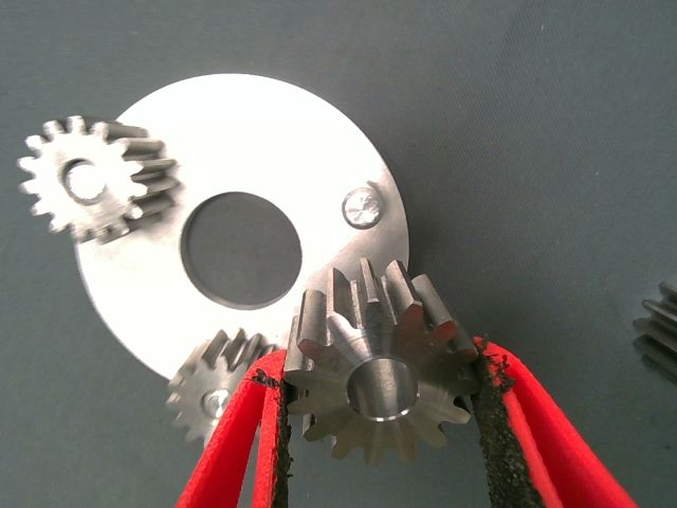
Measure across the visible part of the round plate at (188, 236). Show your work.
Real span ≈ 13.1 cm
Edges: (92, 299), (357, 128)
Span in pixels = √((357 − 92)² + (299 − 128)²) = 315 px
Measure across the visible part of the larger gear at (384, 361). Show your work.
Real span ≈ 3.8 cm
Edges: (286, 361), (472, 361)
Span in pixels = 472 − 286 = 186 px
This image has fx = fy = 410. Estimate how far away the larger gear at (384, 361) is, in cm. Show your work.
Depth = focal length × real span / span in pixels = 410 × 3.8 / 186 = 8.4 cm
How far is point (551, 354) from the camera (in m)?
0.185
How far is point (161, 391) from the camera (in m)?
0.188
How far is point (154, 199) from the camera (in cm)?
14.7
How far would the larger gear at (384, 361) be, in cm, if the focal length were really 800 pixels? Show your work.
Depth = focal length × real span / span in pixels = 800 × 3.8 / 186 = 16.3 cm
